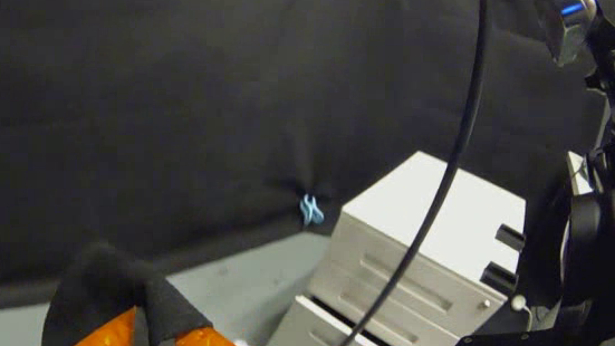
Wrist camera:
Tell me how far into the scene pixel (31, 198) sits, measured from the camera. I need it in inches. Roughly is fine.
23 inches
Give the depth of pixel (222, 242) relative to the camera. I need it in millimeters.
1120 millimeters
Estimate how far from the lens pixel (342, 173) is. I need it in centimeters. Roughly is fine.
125 centimeters
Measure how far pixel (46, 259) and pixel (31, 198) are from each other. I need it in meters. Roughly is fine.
0.23 meters
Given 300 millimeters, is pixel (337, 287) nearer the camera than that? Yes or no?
no
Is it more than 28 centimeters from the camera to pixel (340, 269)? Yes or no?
yes
